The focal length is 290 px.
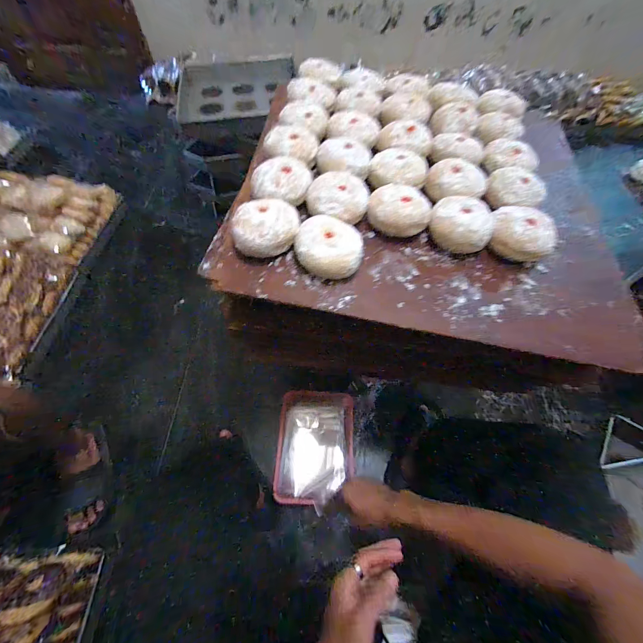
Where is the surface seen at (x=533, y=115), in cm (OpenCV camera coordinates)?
(110.9, -107.8, 154.1)

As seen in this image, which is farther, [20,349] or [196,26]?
[196,26]

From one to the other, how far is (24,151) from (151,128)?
57.3cm

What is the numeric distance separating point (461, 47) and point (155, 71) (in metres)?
1.71

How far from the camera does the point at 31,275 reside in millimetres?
975

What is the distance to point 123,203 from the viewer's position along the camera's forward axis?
1300 millimetres

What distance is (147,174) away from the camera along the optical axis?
158.3 centimetres

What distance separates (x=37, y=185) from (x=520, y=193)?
5.100 feet

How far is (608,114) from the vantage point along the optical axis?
62.92 inches

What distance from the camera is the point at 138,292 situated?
1.21m

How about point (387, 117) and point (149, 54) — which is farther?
point (149, 54)

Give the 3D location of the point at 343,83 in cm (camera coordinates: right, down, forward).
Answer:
(4.4, -47.4, 58.5)

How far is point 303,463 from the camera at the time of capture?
2.545ft

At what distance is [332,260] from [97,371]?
3.622 feet

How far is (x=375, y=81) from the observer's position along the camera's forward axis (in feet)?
1.92

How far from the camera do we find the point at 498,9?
1548 mm

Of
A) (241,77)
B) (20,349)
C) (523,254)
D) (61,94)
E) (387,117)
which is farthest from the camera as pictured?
(61,94)

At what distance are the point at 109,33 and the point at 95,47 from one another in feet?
0.36

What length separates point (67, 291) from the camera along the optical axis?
1.03m

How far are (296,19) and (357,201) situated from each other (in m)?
1.85

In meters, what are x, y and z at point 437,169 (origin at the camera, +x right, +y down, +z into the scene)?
(0.182, -0.238, 0.460)

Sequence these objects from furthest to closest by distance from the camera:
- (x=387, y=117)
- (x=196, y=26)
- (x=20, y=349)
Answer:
(x=196, y=26) → (x=20, y=349) → (x=387, y=117)

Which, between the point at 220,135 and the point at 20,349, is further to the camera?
the point at 220,135
